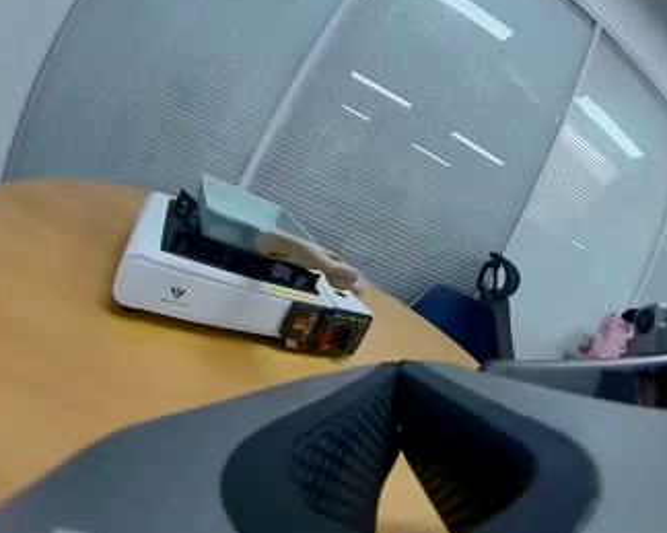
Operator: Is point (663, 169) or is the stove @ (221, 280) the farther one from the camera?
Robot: point (663, 169)
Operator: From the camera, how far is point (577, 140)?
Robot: 42.5 inches
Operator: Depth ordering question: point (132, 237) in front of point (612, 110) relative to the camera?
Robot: yes
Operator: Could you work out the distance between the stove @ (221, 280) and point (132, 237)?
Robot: 4.4 inches
